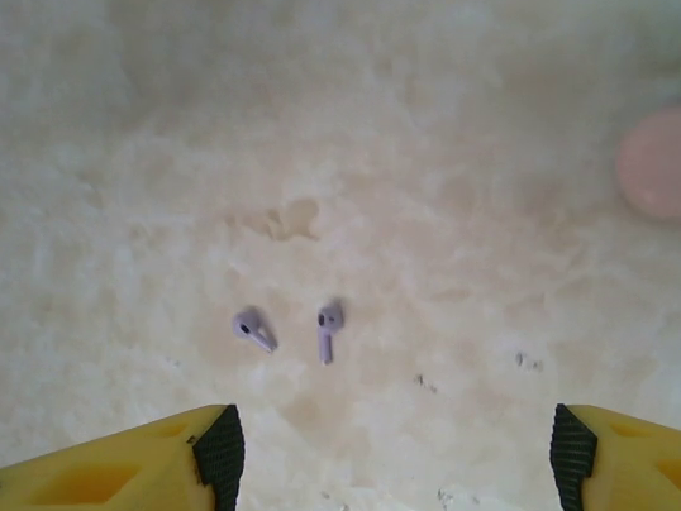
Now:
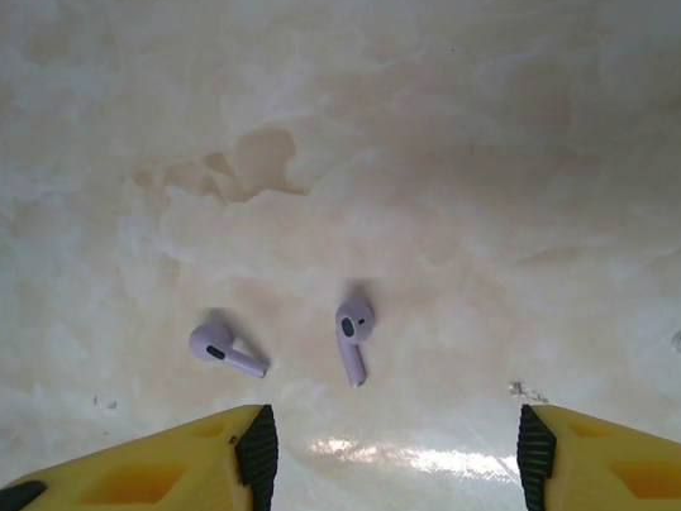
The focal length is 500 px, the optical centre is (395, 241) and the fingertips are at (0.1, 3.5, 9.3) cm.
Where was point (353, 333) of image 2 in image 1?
[324, 324]
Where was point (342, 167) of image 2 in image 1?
[342, 226]
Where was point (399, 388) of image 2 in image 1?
[350, 371]
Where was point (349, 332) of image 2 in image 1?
[321, 322]
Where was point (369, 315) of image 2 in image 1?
[339, 317]
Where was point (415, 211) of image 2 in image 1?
[378, 258]
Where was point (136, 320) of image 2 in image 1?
[205, 308]
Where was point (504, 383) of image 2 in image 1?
[412, 375]
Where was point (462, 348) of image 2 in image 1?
[391, 349]
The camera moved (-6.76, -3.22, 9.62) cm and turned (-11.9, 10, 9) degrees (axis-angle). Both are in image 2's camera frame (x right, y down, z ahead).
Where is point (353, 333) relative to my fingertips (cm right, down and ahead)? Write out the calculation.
Same point in image 1: (324, 324)
Lens distortion: small
Corrected for the turn = (324, 324) rotated by (11.9, -10, -9) degrees = (240, 238)
Disparity in x = 240 - 353 = -113 px
Pixels from centre = 240 - 395 = -155 px
Depth = (focal length * move right - pixels from centre * move ahead) / disparity = (500 * (-6.76) - (-155) * 9.62) / (-113) = (-3380 - (-1491.1)) / (-113) = -1888.9 / (-113) = 16.7 cm
Right of the camera = (x - centre x) * depth / focal length = (353 - 395) * 16.7 / 500 = -1.4 cm
Down from the camera = (y - centre y) * depth / focal length = (333 - 241) * 16.7 / 500 = 3.1 cm
From the fingertips = (right, down, depth) - fingertips = (-1.4, 3.1, 16.7) - (0.1, 3.5, 9.3) = (-1.5, -0.4, 7.4) cm
Would the fingertips close on that exact spot? no
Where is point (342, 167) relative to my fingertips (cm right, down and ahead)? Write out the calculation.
Same point in image 1: (342, 226)
Lens distortion: small
Corrected for the turn = (342, 226) rotated by (11.9, -10, -9) degrees = (238, 134)
Disparity in x = 238 - 342 = -104 px
Pixels from centre = 238 - 395 = -157 px
Depth = (focal length * move right - pixels from centre * move ahead) / disparity = (500 * (-6.76) - (-157) * 9.62) / (-104) = (-3380 - (-1510.34)) / (-104) = -1869.66 / (-104) = 18.0 cm
Right of the camera = (x - centre x) * depth / focal length = (342 - 395) * 18.0 / 500 = -1.9 cm
Down from the camera = (y - centre y) * depth / focal length = (167 - 241) * 18.0 / 500 = -2.7 cm
From the fingertips = (right, down, depth) - fingertips = (-1.9, -2.7, 18.0) - (0.1, 3.5, 9.3) = (-2.0, -6.2, 8.7) cm
Would the fingertips close on that exact spot? no
